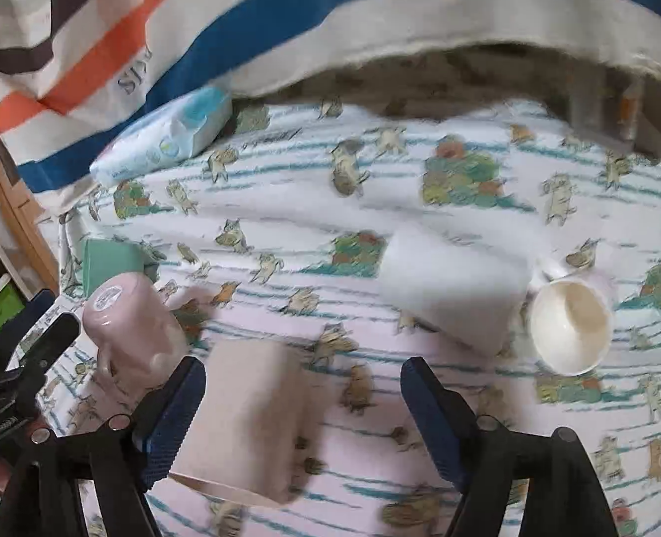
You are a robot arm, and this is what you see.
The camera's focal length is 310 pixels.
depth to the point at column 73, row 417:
21 centimeters
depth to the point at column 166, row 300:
35 centimeters
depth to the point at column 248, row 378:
17 centimeters
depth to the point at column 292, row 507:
15 centimeters
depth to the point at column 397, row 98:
29 centimeters
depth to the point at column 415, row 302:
24 centimeters
